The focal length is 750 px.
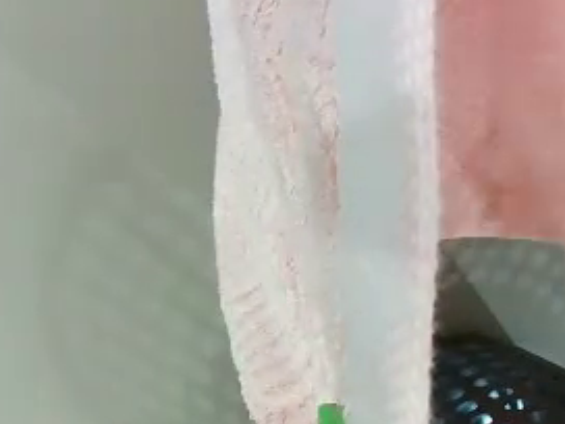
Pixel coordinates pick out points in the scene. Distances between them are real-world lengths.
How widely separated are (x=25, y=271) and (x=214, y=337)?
132 mm

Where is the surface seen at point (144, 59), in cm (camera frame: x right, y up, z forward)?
(-8.4, 9.3, 44.6)

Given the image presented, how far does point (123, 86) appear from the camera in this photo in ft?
1.466

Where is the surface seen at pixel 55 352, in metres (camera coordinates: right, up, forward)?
(-0.151, -0.090, 0.473)

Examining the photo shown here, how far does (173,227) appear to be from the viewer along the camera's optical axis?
1.549 feet

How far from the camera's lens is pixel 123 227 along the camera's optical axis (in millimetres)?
466

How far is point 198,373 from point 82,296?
9.4cm

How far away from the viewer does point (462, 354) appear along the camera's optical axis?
479mm

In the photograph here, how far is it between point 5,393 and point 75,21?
0.246m

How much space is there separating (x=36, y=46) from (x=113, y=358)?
206mm

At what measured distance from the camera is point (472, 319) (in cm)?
52.7

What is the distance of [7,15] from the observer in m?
0.424

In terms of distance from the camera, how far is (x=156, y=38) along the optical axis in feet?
1.460

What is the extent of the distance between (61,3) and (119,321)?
0.669ft

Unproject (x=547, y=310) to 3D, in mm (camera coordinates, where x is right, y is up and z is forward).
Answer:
(201, -74, 542)

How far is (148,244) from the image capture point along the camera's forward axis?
18.53 inches

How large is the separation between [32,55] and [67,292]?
0.150 meters

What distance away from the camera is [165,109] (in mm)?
456
